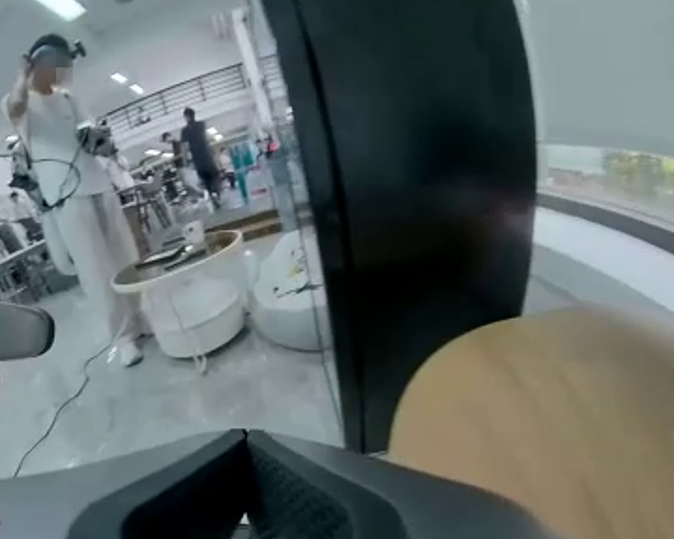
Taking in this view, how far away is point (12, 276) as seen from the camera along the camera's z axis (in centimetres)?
222.3

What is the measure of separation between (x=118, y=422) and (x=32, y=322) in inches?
42.15

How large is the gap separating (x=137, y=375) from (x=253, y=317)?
23.80 inches

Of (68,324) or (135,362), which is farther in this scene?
(68,324)

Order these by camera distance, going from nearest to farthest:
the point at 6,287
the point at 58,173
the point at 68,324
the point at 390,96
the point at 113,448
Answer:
the point at 390,96 < the point at 113,448 < the point at 58,173 < the point at 68,324 < the point at 6,287

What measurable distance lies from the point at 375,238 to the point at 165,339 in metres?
0.998

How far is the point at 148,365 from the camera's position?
104.0cm

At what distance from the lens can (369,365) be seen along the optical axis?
51.0 centimetres

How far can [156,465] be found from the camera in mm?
59

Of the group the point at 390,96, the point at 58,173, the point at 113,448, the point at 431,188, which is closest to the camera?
the point at 390,96

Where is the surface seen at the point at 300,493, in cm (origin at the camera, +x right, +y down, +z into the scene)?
(-0.7, 6.5, 6.8)

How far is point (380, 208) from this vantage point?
1.337 feet

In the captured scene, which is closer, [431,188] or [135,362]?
[431,188]

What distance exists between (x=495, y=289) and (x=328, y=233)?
1.061 ft

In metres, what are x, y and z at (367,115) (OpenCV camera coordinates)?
(0.047, -0.199, 0.359)

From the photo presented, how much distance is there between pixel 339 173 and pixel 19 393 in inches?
77.77

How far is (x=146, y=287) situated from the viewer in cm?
81.1

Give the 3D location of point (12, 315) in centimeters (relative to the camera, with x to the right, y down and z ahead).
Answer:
(-13.7, 1.7, 6.9)

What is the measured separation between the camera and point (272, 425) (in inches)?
29.27

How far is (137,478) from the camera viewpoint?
50mm

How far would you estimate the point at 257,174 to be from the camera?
3.075m

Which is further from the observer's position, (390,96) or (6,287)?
(6,287)

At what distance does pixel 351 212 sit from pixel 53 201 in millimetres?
1349
